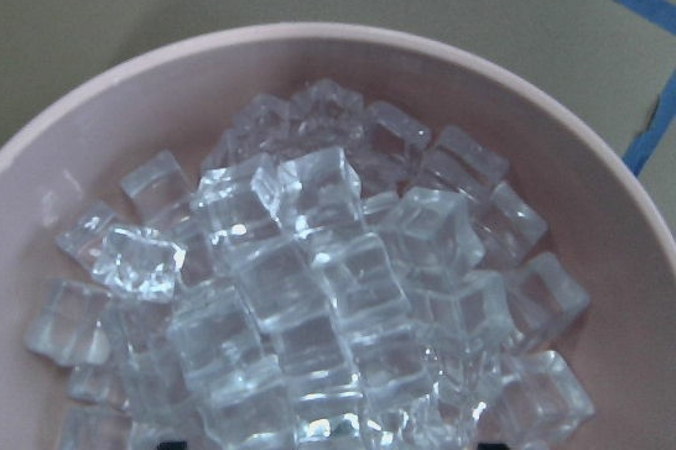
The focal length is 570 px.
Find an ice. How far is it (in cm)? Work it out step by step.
Location: (66, 333)
Opposite edges: (67, 281), (67, 365)
Size in pixels = 365 − 281 = 84 px
True size ≈ 2.7 cm
Distance from the camera = focal length × true size ÷ size in pixels = 570 × 2.7 ÷ 84 = 18.3 cm
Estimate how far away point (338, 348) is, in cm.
17.8
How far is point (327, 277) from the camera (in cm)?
17.6
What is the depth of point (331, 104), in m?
0.18
